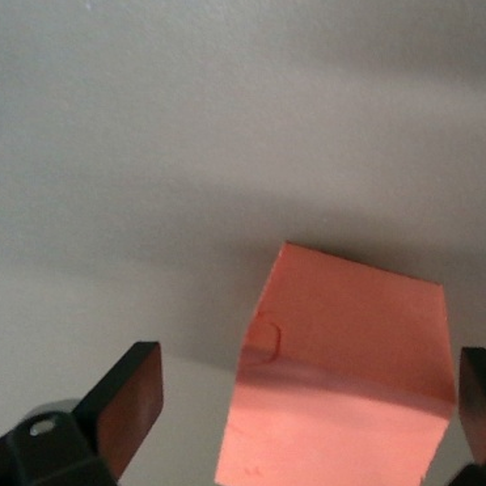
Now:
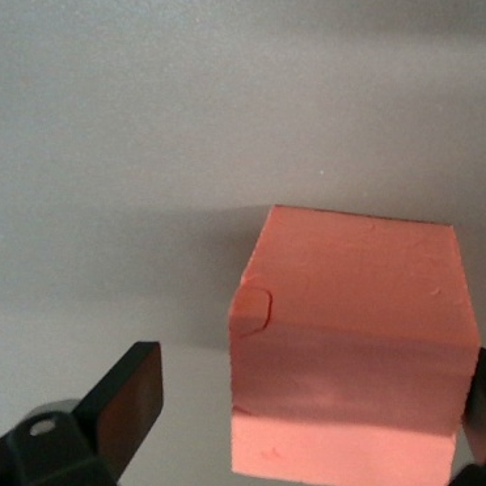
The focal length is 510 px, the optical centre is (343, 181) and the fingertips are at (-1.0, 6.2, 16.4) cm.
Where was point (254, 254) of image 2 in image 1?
[265, 289]
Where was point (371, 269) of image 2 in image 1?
[367, 316]
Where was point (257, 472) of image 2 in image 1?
[236, 485]
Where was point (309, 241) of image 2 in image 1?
[315, 282]
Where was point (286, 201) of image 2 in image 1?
[295, 238]
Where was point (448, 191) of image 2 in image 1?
[442, 247]
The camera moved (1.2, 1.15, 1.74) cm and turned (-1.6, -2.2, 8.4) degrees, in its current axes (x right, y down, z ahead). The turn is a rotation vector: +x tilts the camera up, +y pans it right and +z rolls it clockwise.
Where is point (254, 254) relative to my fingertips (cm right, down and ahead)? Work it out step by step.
Match in image 1: (265, 289)
Lens distortion: small
Corrected for the turn = (265, 289) rotated by (1.6, 2.2, -8.4) degrees = (301, 282)
Parallax in x = 301 - 254 = 47 px
Pixels from centre = 301 - 343 = -42 px
Depth = (focal length * move right - pixels from centre * move ahead) / parallax = (510 * 1.2 - (-42) * 1.74) / 47 = (612 - (-73.08)) / 47 = 685.08 / 47 = 14.6 cm
Right of the camera = (x - centre x) * depth / focal length = (254 - 343) * 14.6 / 510 = -2.5 cm
Down from the camera = (y - centre y) * depth / focal length = (254 - 181) * 14.6 / 510 = 2.1 cm
Offset = (right, down, depth) - fingertips = (-2.5, 2.1, 14.6) - (-1.0, 6.2, 16.4) = (-1.5, -4.1, -1.8) cm
Is that point where the fingertips would close? no
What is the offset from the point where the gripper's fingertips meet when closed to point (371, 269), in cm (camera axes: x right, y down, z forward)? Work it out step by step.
Match in image 1: (367, 316)
Lens distortion: small
Corrected for the turn = (367, 316) rotated by (1.6, 2.2, -8.4) degrees = (405, 295)
Parallax in x = 405 - 371 = 34 px
Pixels from centre = 405 - 343 = 62 px
Depth = (focal length * move right - pixels from centre * move ahead) / parallax = (510 * 1.2 - 62 * 1.74) / 34 = (612 - 107.88) / 34 = 504.12 / 34 = 14.8 cm
Right of the camera = (x - centre x) * depth / focal length = (371 - 343) * 14.8 / 510 = 0.8 cm
Down from the camera = (y - centre y) * depth / focal length = (269 - 181) * 14.8 / 510 = 2.6 cm
Offset = (right, down, depth) - fingertips = (0.8, 2.6, 14.8) - (-1.0, 6.2, 16.4) = (1.8, -3.6, -1.6) cm
Is that point where the fingertips would close? no
